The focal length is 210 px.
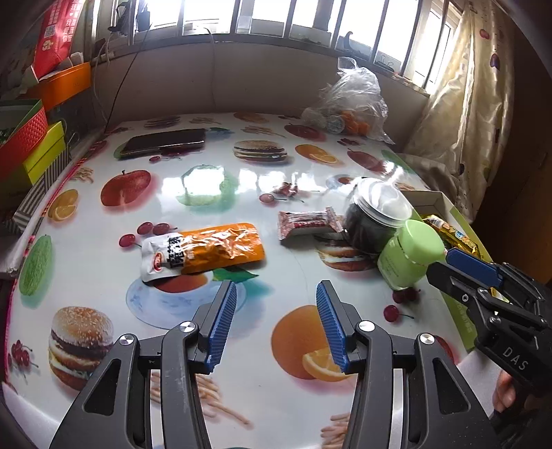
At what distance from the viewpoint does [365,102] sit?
0.403 metres

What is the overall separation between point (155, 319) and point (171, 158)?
0.838ft

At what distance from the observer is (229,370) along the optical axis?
133mm

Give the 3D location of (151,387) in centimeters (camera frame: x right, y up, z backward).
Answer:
(-9.4, -11.8, -10.9)

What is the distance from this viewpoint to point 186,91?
0.430 meters

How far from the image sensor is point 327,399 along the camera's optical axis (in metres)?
0.124

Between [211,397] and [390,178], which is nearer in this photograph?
[211,397]

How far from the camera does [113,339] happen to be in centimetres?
12.3

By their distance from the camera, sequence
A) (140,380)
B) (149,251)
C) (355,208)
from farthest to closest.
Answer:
(355,208), (149,251), (140,380)

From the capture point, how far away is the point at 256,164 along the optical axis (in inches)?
12.39

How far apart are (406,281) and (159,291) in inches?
9.29

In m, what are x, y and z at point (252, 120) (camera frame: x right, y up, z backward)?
(-0.051, 0.265, -0.454)

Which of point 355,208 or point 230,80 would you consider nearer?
point 355,208

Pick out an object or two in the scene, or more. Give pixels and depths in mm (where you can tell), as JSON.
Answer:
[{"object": "clear lid", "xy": [376, 214]}, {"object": "small red wrapped bar", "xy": [307, 225], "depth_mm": 223}, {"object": "orange snack pouch", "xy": [204, 250], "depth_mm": 190}, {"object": "green-lidded jar", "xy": [411, 257], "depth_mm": 168}]

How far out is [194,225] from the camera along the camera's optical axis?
219 mm

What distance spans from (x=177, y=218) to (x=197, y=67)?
1.459 feet

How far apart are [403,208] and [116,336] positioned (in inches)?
11.98

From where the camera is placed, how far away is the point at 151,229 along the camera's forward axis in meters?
0.206
